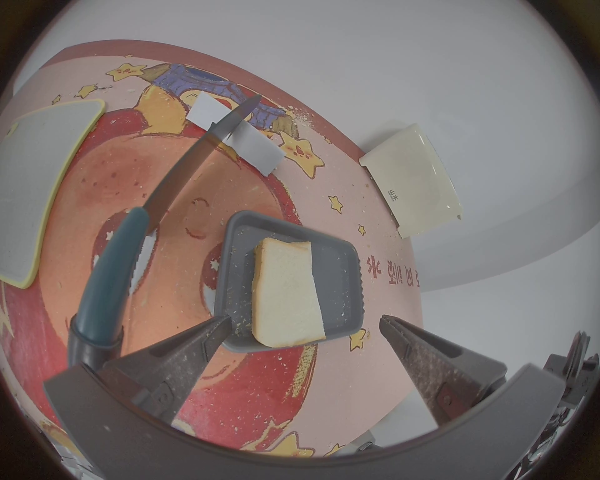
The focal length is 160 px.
The camera's distance to the spot at (380, 106) comes out to 337mm.
The 3D distance between the spot at (337, 94) and the spot at (357, 114) comes to 81mm.
Judging by eye, the spot at (337, 94) is 311mm from the camera.
Seen from the camera, the spot at (357, 114) lies at a depth of 359mm.
